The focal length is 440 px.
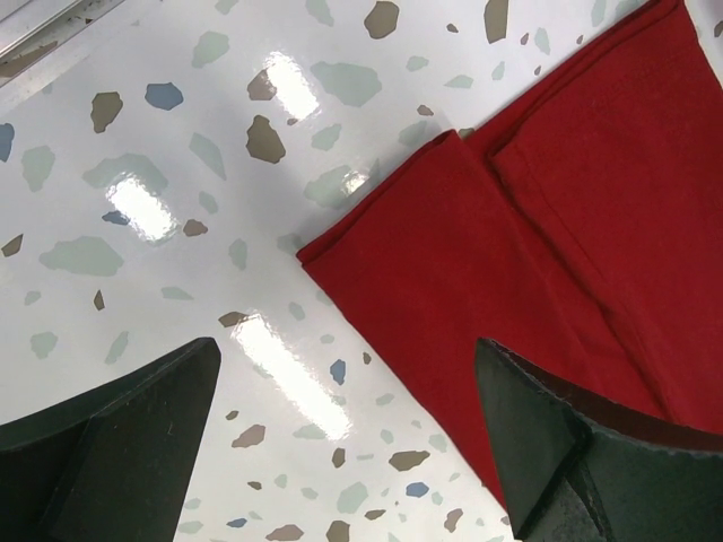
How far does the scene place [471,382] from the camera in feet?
0.886

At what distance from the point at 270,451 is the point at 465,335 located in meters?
0.133

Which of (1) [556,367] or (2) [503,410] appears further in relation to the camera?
(1) [556,367]

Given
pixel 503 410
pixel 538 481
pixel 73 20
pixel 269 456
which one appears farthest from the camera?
pixel 269 456

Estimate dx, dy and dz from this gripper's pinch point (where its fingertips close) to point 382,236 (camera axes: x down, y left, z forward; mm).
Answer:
(-44, -15, 85)

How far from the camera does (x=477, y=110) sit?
232 millimetres

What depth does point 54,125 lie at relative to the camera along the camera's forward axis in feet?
0.628

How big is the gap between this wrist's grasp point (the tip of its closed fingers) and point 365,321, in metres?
0.097

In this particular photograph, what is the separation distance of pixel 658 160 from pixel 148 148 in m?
0.279

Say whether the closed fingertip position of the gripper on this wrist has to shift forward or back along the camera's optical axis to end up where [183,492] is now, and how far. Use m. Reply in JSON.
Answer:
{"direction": "back", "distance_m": 0.029}

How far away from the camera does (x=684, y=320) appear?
0.296m

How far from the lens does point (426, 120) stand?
0.228m

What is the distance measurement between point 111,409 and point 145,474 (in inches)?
0.88

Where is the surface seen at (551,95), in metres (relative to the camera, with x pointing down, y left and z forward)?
(-0.096, -0.098, 0.234)

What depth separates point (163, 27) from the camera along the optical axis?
191 millimetres

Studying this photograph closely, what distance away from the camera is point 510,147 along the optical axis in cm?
22.7

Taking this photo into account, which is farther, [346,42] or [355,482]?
[355,482]

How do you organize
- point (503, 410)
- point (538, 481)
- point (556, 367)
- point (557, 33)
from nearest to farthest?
1. point (538, 481)
2. point (503, 410)
3. point (557, 33)
4. point (556, 367)

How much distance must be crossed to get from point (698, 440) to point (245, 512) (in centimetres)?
26.1

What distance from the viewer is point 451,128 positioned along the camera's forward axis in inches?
9.12

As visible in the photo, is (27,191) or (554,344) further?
(554,344)

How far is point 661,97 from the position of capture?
247 millimetres

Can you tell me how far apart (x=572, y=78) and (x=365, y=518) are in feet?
0.953

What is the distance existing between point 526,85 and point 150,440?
0.237 meters

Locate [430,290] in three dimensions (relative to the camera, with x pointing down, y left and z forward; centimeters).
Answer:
(0.9, -3.5, 24.8)

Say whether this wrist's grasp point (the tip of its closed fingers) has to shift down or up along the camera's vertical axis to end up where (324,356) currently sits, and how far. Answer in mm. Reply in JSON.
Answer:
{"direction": "down", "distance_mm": 22}

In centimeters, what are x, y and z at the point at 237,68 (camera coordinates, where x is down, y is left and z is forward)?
(-9.5, 6.1, 20.2)
